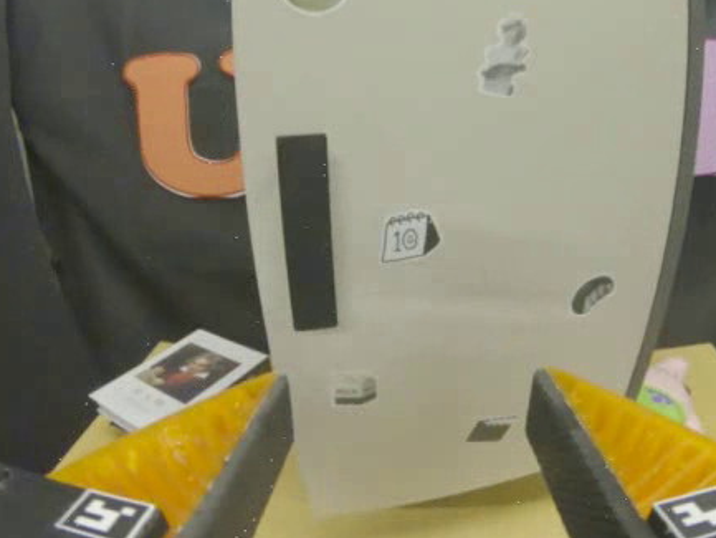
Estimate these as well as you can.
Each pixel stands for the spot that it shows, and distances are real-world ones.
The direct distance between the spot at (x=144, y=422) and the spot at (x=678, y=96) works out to 30.3 inches.
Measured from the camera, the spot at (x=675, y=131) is 14.5 inches away.
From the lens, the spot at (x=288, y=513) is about 26.1 inches away.
